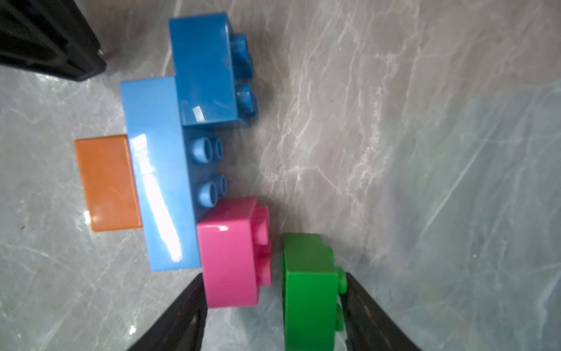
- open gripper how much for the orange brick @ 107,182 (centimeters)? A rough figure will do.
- 2 centimeters
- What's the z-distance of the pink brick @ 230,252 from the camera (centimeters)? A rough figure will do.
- 7 centimeters
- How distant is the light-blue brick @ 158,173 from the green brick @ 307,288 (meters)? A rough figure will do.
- 0.07 meters
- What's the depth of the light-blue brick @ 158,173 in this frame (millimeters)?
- 69 millimeters
